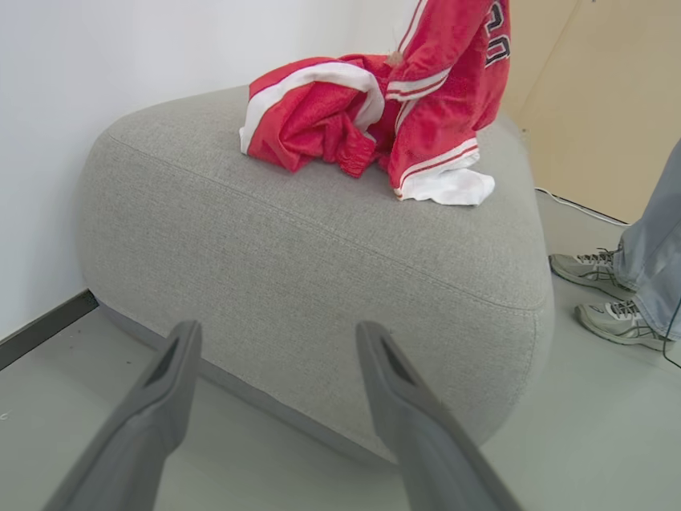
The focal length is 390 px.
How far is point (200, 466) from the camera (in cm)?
47.9
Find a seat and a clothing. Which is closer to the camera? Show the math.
Seat: pixel (294, 241), depth ≈ 36.9 cm
Clothing: pixel (447, 96), depth ≈ 33.3 cm
Depths: 33.3 < 36.9
Closer: clothing
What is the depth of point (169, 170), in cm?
40.2
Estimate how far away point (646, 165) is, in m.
1.52
